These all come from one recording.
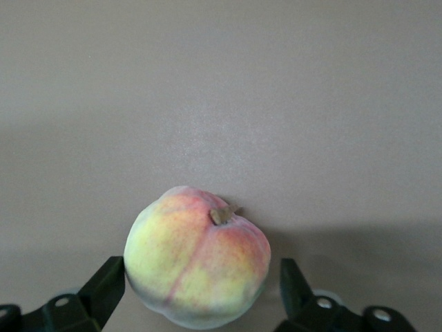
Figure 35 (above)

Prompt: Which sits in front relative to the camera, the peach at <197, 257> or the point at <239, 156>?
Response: The peach at <197, 257>.

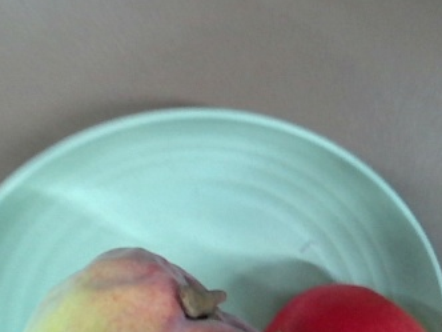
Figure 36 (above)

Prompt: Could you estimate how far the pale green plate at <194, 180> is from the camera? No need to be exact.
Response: 22 cm.

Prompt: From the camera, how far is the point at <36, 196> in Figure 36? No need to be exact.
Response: 21 cm.

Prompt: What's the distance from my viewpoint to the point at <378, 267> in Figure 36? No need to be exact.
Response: 24 cm.

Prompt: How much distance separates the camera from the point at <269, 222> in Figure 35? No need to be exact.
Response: 19 cm.

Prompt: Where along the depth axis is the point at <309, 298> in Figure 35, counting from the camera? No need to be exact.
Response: 11 cm.

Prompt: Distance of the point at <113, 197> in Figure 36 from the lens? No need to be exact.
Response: 22 cm.

